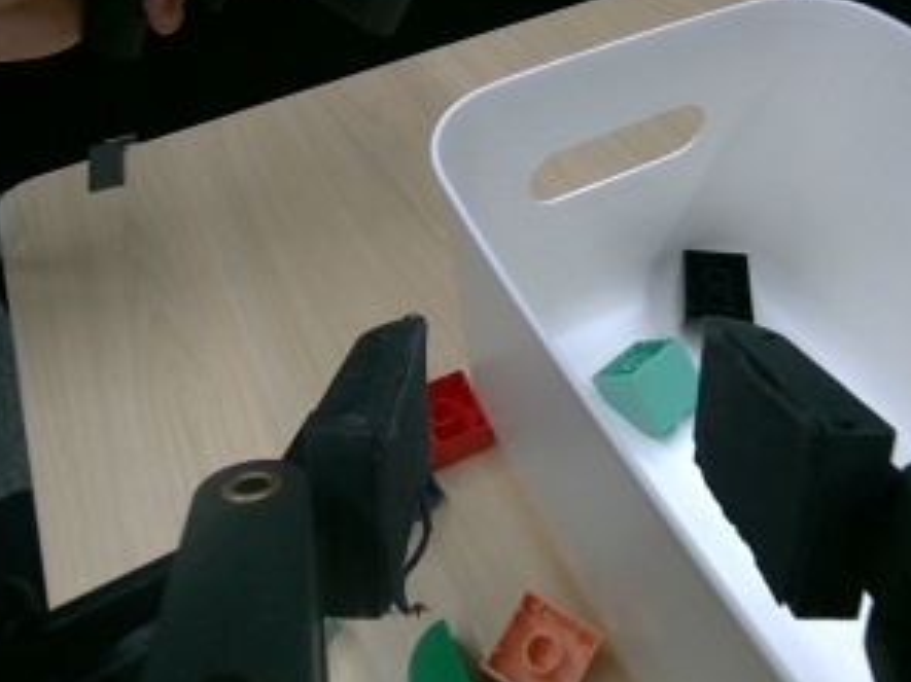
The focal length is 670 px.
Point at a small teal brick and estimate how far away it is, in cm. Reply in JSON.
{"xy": [643, 381], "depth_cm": 28.6}
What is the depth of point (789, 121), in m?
0.283
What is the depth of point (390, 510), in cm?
7.3
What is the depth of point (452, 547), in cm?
27.7
